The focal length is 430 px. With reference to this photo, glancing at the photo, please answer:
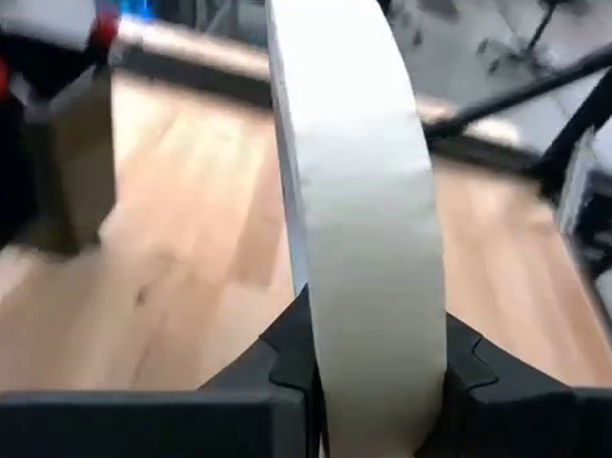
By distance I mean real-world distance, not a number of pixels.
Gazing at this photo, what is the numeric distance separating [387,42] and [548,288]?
55.1 centimetres

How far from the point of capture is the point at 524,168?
0.68m

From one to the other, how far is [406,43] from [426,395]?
3507mm

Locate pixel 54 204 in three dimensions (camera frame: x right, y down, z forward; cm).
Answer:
(-16.2, -1.6, 27.9)

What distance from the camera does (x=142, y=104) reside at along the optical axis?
597mm

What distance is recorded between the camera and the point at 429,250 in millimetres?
62

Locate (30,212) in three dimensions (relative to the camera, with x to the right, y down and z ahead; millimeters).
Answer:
(-182, -11, 286)

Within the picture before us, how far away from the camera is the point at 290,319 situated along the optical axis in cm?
8.2

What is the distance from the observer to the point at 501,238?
22.42 inches

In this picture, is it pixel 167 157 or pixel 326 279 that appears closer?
pixel 326 279

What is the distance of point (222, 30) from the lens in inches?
93.78

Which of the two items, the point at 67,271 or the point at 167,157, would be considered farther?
the point at 167,157

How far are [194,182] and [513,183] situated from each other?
497mm

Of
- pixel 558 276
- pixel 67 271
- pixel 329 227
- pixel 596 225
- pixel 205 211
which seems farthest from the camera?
pixel 596 225

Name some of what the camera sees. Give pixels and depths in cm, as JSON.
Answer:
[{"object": "white tape roll", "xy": [353, 228], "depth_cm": 6.1}]

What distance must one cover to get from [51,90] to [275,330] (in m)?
0.29

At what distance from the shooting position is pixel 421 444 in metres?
0.07

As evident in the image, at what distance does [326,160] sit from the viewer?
0.205 ft
